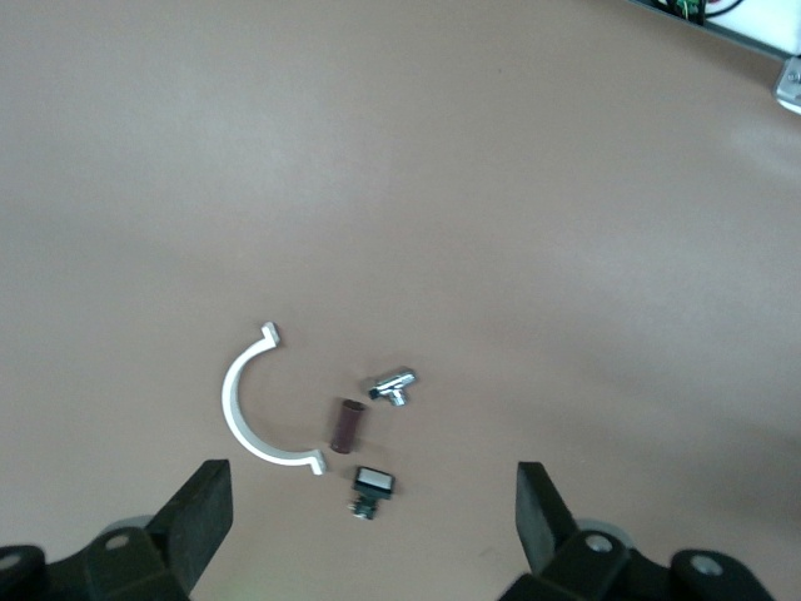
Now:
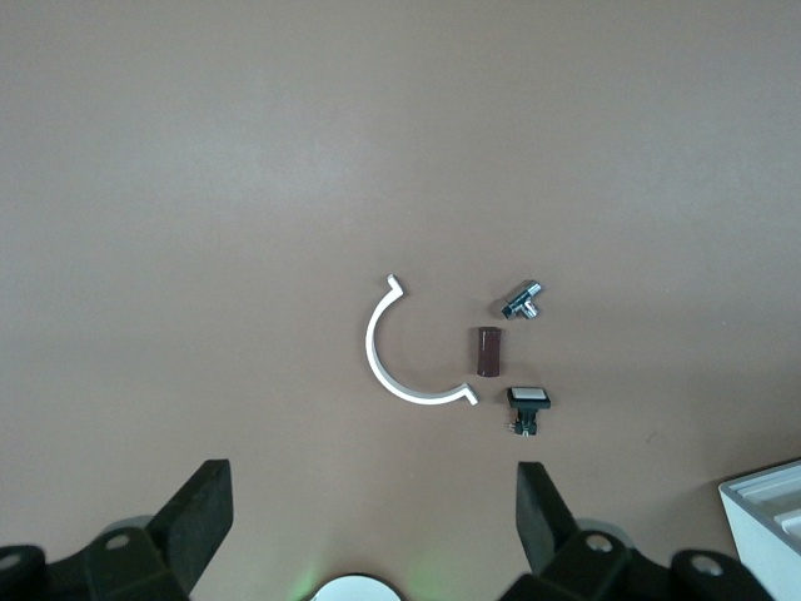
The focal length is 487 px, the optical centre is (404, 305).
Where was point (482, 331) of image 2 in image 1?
[345, 404]
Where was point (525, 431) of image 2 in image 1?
[362, 513]
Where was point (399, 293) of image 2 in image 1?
[275, 343]
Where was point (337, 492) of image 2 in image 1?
hidden
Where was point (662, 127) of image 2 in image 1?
[573, 259]
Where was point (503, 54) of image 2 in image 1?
[441, 141]
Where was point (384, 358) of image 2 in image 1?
[243, 402]
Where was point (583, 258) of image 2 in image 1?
[465, 362]
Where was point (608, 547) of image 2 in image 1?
on the gripper
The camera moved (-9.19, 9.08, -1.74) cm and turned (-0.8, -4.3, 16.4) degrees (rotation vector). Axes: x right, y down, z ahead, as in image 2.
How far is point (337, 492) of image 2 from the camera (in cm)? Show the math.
Same point in image 1: hidden, so can't triangulate
Depth: about 68.8 cm
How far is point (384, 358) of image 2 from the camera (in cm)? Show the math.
Same point in image 1: (243, 402)
Lens distortion: small
Without the rotation = (243, 402) rotated by (0.8, 4.3, -16.4) degrees = (315, 429)
Parallax in y = 429 - 358 = 71 px
Pixels from centre = 429 - 305 = 124 px
Depth = (focal length * move down - pixels from centre * move ahead) / parallax = (487 * 9.08 - 124 * (-1.74)) / 71 = (4421.96 - (-215.76)) / 71 = 4637.72 / 71 = 65.3 cm
